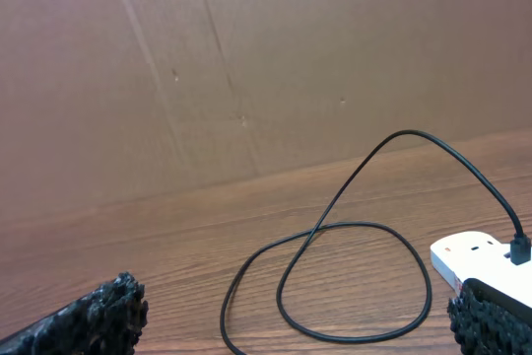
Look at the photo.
In this picture, the white elongated plastic power strip is left of the gripper or right?
Right
how far do the fingers have to go forward to get to the white elongated plastic power strip
Answer in cm.
17.3 cm
